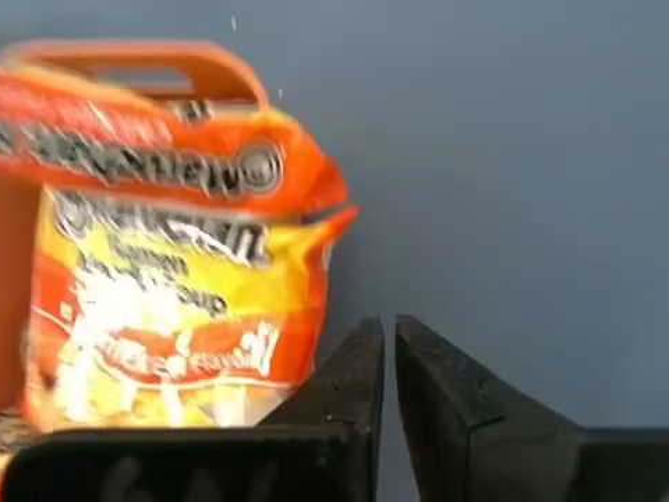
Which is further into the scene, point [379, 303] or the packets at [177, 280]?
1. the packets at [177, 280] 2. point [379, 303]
2.
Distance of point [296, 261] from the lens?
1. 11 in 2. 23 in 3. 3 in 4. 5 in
4.
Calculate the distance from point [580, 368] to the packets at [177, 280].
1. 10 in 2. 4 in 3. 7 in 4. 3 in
3.
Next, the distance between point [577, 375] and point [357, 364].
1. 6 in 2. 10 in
1.
